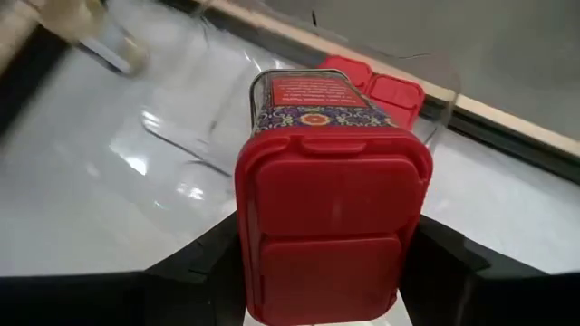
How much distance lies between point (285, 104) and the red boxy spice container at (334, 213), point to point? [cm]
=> 3.6 cm
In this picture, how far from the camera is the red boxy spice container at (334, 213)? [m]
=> 0.072 m
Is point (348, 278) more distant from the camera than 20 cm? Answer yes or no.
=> no
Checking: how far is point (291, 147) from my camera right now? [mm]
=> 66 mm
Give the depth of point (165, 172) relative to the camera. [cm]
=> 38.0 cm
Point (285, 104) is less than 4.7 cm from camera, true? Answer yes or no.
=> no
